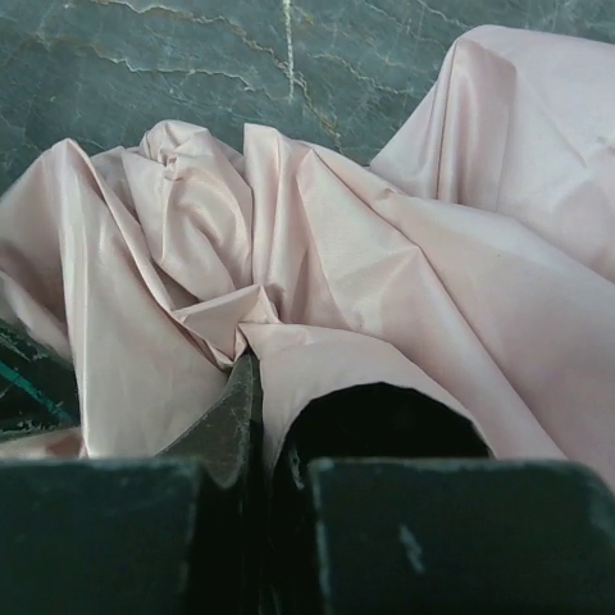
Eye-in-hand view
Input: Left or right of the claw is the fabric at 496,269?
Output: right
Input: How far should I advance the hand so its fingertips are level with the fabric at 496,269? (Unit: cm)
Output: 1.5
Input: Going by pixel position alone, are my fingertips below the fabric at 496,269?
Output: yes
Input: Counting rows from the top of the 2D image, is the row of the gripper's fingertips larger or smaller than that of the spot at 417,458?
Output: smaller
